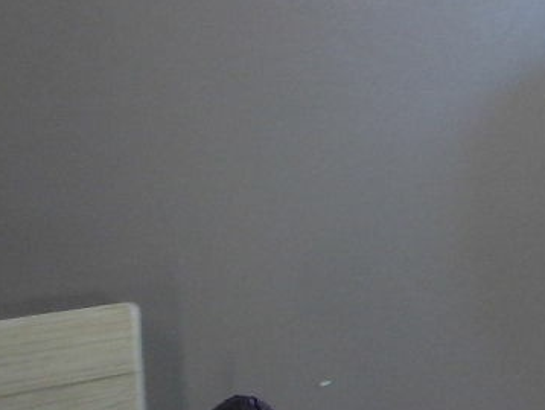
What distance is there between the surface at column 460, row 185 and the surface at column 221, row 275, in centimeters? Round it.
about 10 centimeters
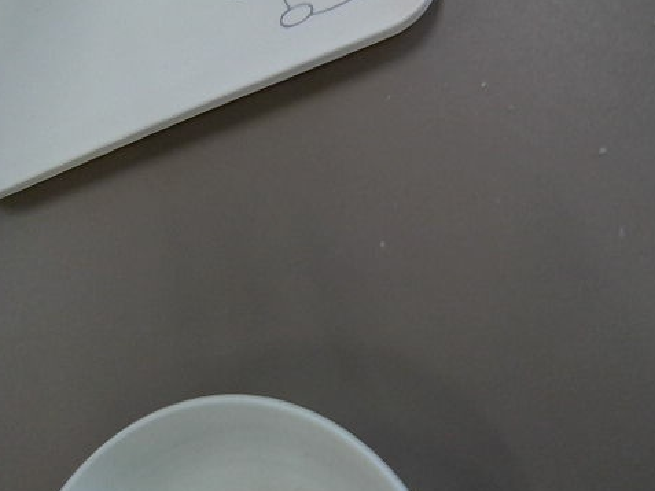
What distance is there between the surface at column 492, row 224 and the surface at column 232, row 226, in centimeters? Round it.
about 13 centimeters
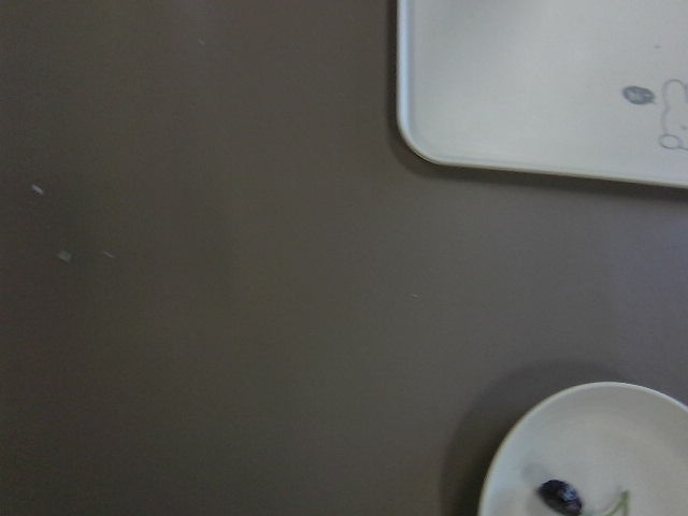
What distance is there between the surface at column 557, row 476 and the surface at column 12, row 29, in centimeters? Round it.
about 48 centimeters
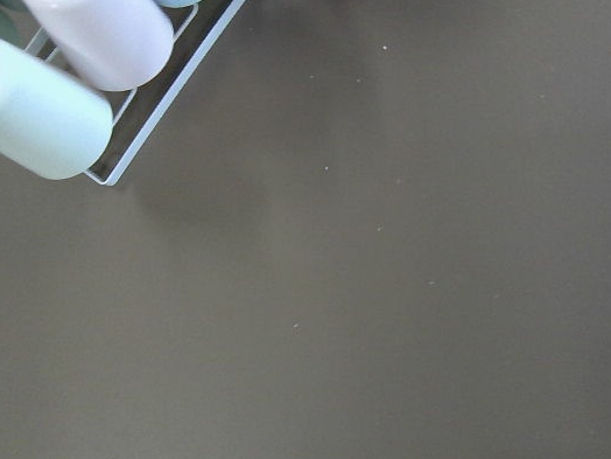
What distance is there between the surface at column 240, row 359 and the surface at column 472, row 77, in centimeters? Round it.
about 30 centimeters
